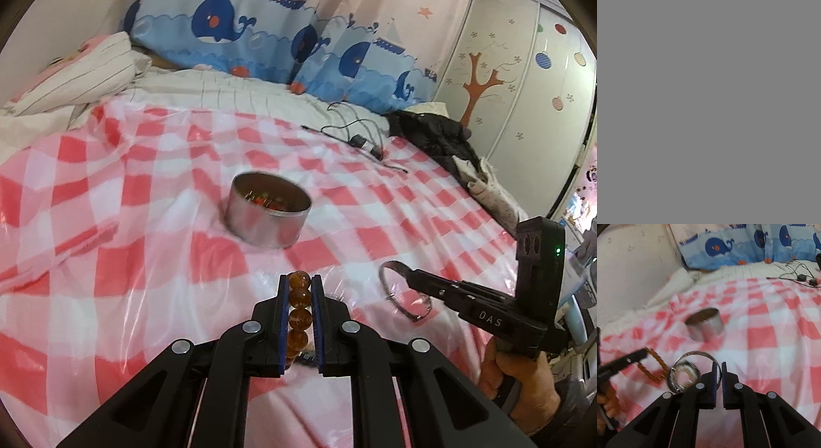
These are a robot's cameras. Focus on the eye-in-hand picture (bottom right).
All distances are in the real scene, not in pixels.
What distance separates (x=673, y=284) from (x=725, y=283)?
45.4 cm

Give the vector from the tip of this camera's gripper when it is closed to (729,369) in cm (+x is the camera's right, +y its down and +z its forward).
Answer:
(2.2, 1.6, 4.7)

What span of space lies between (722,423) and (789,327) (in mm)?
208

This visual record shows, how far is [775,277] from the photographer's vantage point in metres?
0.457

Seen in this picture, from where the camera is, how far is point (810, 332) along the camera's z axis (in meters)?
0.129

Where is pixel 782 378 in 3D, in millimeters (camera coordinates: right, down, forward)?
(107, 62, 118)

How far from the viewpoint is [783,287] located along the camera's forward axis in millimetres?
317

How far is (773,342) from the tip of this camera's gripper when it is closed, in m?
0.114

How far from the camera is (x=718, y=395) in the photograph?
14.0 cm

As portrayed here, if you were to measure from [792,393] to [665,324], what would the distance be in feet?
1.409

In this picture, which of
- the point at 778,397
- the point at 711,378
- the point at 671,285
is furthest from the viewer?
the point at 671,285

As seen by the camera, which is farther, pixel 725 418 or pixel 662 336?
pixel 662 336

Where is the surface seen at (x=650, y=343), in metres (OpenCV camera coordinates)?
(-0.219, 0.025, 0.354)

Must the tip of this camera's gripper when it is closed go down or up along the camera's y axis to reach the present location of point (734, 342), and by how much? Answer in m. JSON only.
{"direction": "up", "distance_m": 0.028}

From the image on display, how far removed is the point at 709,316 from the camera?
1.057ft

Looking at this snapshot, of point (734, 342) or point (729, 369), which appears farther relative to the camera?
point (734, 342)

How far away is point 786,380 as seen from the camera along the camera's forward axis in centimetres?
11.3

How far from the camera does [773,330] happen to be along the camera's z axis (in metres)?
0.184

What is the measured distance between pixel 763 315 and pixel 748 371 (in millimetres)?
147

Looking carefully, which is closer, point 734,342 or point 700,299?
point 734,342

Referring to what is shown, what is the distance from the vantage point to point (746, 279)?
48.7 centimetres

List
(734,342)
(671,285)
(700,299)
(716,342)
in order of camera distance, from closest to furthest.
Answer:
(734,342) → (716,342) → (700,299) → (671,285)

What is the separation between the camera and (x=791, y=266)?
0.459 meters

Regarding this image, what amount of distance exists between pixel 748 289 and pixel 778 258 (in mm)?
584

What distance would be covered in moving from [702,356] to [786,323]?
0.193m

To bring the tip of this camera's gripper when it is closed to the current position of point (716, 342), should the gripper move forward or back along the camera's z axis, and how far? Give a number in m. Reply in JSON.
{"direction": "forward", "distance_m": 0.111}

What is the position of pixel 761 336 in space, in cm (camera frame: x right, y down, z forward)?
(10.1, 0.0, 19.0)
